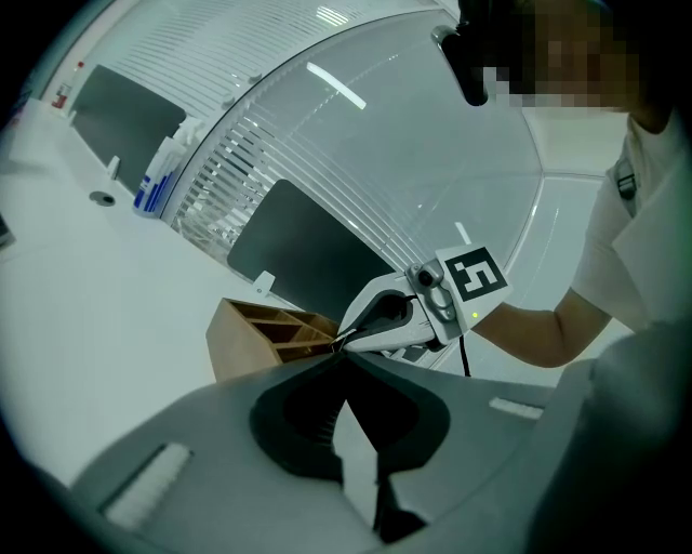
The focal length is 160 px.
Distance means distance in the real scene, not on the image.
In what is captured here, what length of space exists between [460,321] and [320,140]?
46.5 centimetres

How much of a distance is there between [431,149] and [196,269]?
708 mm

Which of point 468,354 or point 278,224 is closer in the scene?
point 278,224

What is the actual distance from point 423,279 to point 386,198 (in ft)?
1.097

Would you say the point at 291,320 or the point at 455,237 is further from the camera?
the point at 455,237

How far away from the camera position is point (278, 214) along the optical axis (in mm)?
327

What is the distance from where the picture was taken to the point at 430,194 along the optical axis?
18.30 inches

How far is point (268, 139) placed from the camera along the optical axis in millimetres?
301

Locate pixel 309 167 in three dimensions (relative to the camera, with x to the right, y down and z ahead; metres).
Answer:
(-0.089, -0.261, 0.354)

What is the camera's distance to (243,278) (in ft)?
1.165

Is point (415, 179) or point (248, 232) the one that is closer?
point (248, 232)

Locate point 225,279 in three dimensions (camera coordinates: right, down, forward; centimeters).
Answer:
(-26.2, 1.3, 30.7)

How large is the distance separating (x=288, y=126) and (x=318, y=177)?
15.3cm

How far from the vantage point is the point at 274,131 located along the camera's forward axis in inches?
11.69

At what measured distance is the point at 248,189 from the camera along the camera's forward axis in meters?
0.323

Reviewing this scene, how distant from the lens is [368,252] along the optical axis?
0.410 metres

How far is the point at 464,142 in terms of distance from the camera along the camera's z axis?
42.7cm

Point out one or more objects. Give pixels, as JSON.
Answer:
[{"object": "container", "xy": [242, 335]}]
